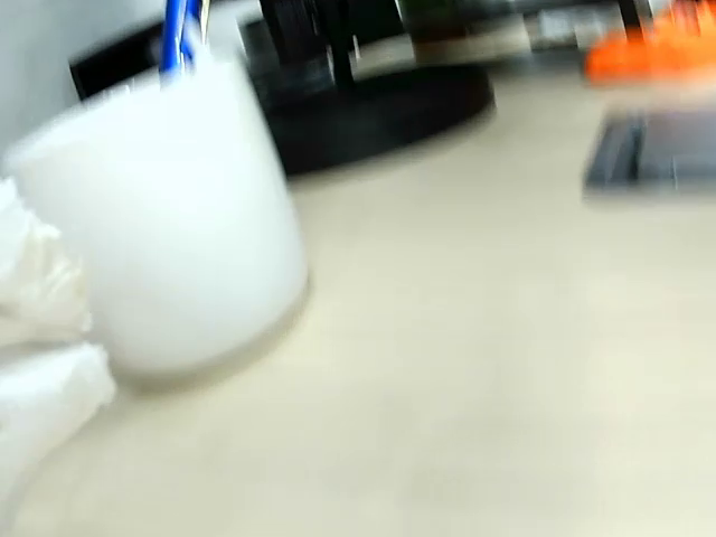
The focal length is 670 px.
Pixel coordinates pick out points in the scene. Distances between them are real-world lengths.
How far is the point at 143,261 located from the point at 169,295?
0.013 metres

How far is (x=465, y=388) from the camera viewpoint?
147 millimetres

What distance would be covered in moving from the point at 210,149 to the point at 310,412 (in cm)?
7.0

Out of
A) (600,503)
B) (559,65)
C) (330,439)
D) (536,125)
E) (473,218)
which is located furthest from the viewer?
(559,65)

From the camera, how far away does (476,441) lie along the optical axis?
13.1cm

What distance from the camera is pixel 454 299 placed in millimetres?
183

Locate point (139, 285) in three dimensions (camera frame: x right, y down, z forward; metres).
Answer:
(-0.066, 0.000, 0.165)

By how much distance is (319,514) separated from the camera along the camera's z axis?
0.413 ft

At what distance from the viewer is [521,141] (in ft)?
0.928

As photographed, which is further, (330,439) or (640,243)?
(640,243)

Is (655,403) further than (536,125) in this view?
No

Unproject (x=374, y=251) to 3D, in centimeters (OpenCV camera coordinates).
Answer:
(-0.5, -1.1, 22.5)

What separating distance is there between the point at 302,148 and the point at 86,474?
201 millimetres

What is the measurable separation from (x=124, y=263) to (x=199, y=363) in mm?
39

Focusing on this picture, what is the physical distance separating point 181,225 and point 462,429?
3.34 inches

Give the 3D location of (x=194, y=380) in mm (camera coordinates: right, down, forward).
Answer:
(-57, 28, 187)

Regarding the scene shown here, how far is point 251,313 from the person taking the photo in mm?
183

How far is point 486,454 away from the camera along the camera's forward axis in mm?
127

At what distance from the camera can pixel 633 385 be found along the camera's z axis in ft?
0.424

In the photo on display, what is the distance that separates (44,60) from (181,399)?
0.483m

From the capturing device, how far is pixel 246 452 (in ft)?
0.494

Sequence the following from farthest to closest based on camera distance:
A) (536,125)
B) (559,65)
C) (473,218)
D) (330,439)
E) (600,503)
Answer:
(559,65)
(536,125)
(473,218)
(330,439)
(600,503)

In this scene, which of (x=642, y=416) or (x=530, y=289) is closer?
(x=642, y=416)
